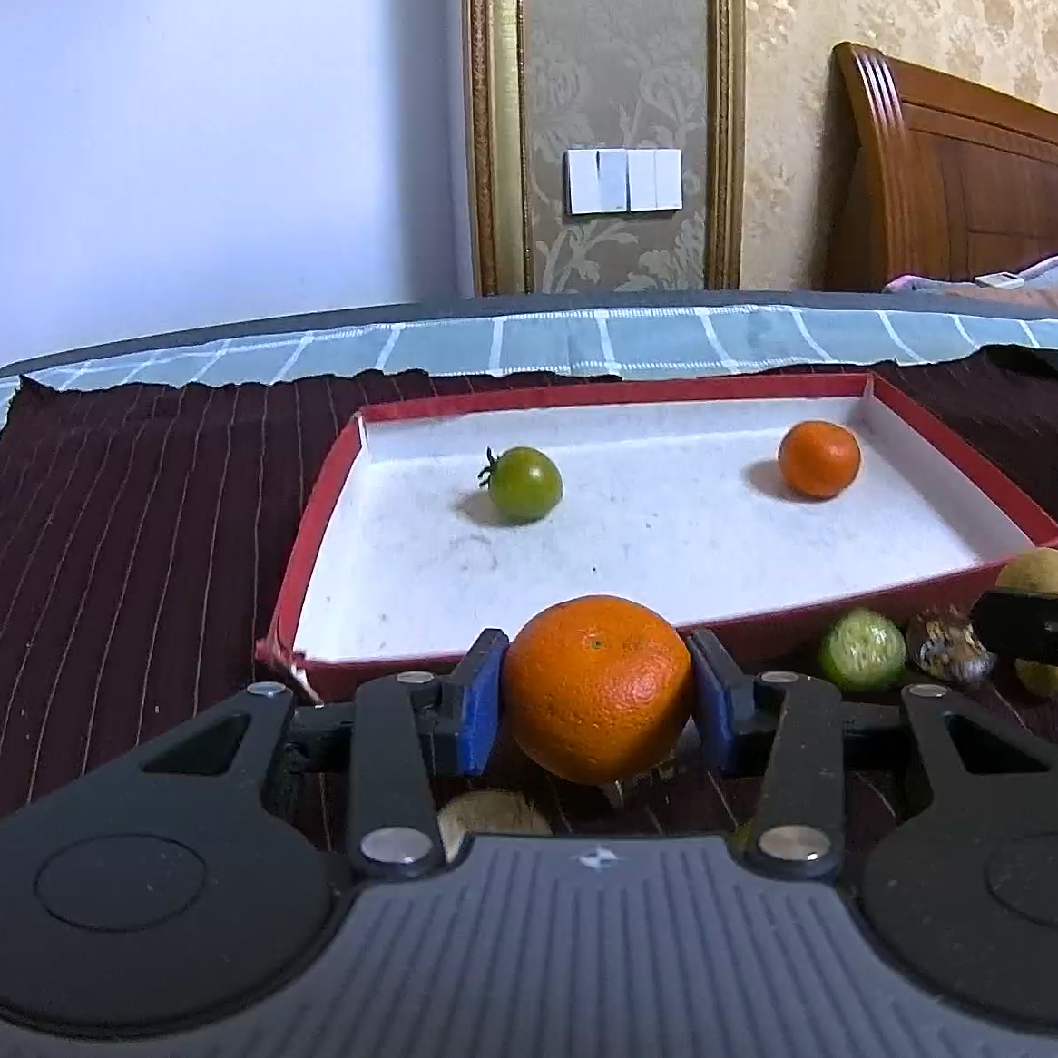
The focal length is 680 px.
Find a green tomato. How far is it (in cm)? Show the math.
Location: (524, 484)
Edges: (515, 446), (525, 524)
Size in pixels = sqrt((525 - 515)^2 + (524 - 446)^2) = 79 px
Real size: about 3.6 cm
Distance = focal length * real size / size in pixels = 680 * 3.6 / 79 = 31.0 cm
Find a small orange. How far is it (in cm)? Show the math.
Location: (818, 460)
Edges: (814, 501), (824, 420)
Size in pixels = sqrt((824 - 814)^2 + (501 - 420)^2) = 82 px
Real size: about 4.2 cm
Distance = focal length * real size / size in pixels = 680 * 4.2 / 82 = 34.8 cm
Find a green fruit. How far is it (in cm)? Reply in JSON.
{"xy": [861, 651], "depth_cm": 21.7}
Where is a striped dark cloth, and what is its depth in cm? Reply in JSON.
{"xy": [104, 533], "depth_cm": 31.4}
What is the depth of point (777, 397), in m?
0.40
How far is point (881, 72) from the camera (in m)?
0.94
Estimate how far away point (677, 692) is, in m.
0.13
